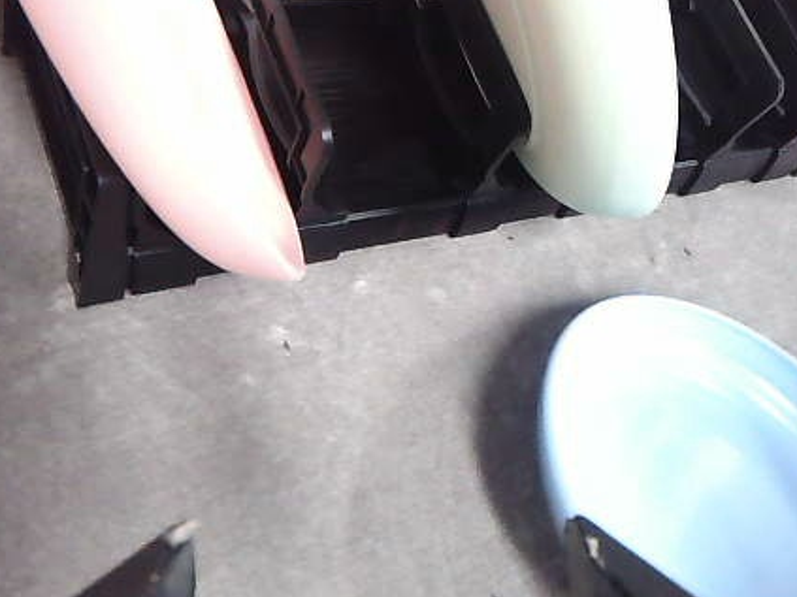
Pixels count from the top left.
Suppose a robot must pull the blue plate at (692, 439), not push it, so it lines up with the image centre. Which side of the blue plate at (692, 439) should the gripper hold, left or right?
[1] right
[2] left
2
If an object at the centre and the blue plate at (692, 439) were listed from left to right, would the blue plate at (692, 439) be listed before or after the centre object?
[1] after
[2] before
1
